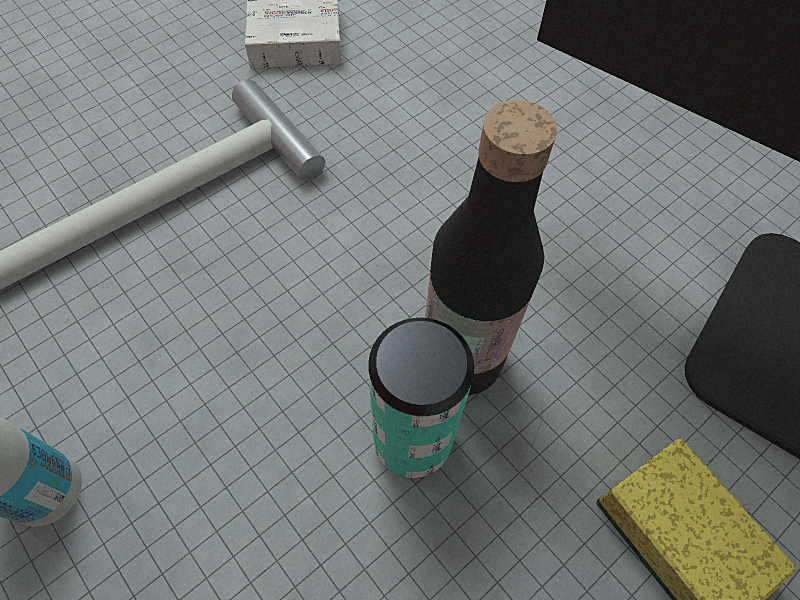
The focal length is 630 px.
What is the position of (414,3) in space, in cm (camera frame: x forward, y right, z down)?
(65.1, 1.5, -30.7)

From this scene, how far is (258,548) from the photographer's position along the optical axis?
1.288ft

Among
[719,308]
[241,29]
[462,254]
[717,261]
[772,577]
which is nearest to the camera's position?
[462,254]

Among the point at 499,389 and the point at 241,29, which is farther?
the point at 241,29

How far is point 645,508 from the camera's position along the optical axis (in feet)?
1.225

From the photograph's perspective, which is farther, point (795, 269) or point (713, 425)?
point (795, 269)

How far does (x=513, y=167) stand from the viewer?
256mm

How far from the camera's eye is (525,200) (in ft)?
0.911

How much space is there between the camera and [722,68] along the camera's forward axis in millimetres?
346

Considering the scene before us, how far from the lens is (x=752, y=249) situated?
1.628ft

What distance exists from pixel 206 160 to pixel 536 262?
1.024 feet

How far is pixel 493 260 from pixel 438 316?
2.75 inches

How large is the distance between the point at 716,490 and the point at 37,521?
0.415 m

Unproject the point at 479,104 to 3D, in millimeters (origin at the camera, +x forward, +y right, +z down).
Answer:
(582, 74, -181)

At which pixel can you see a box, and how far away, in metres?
[292, 33], 0.584 metres

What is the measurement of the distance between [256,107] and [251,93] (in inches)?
0.65

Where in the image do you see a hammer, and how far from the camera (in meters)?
(169, 184), 0.503 meters

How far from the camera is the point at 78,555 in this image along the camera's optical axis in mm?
389

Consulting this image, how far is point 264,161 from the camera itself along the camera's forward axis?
54.5cm
